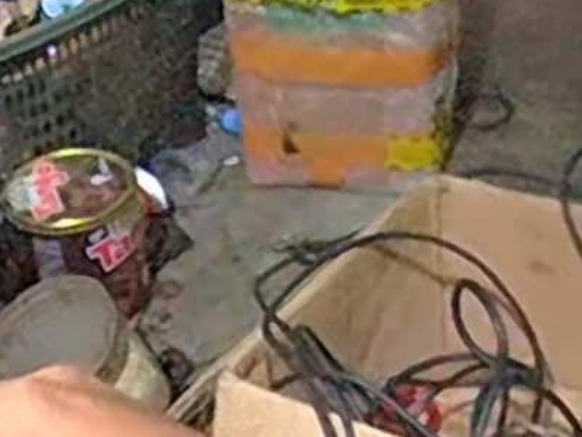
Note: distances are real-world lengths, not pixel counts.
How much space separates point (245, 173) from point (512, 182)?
493 mm

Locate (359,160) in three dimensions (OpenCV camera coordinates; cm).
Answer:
(8.5, -7.1, 139.3)

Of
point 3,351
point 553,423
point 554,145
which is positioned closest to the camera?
point 553,423

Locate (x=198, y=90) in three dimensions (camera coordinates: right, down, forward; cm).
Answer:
(-12.7, -17.6, 155.0)

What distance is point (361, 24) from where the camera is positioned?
1259 millimetres

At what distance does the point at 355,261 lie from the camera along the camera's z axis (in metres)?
0.985

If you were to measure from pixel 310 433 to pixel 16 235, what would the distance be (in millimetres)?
506

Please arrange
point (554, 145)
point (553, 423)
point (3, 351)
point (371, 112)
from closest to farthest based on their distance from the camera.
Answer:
point (553, 423)
point (3, 351)
point (371, 112)
point (554, 145)

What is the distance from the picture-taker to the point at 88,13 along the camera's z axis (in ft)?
4.567

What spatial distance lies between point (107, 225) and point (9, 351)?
16.6 cm

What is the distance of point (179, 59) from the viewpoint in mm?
1510

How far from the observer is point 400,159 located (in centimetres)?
137.3

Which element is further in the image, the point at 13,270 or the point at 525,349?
the point at 13,270

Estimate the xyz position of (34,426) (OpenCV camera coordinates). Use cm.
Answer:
(-7.4, 6.0, 33.3)

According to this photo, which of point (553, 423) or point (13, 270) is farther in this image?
point (13, 270)

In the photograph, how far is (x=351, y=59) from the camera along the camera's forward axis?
1.302 m

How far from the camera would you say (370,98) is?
133.9cm

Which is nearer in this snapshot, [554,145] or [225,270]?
[225,270]

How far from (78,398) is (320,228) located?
1.122 metres

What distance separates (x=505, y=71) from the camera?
1545mm

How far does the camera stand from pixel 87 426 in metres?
0.333

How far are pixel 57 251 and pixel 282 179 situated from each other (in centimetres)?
34.2

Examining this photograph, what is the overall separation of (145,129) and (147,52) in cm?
10.7
